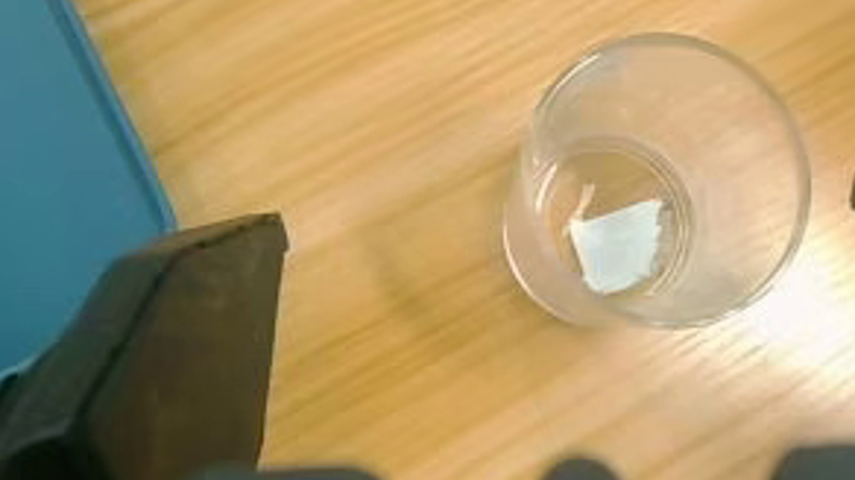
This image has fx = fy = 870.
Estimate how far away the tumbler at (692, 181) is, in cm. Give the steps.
True size ≈ 10.1 cm
Edges: (514, 176), (813, 186)
Size in the image = √((813 − 514)² + (186 − 176)²) = 299 px
Depth = focal length × true size ÷ size in the image = 870 × 10.1 ÷ 299 = 29.4 cm
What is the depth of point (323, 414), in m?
0.27
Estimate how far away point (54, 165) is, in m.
0.26
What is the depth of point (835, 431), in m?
0.29
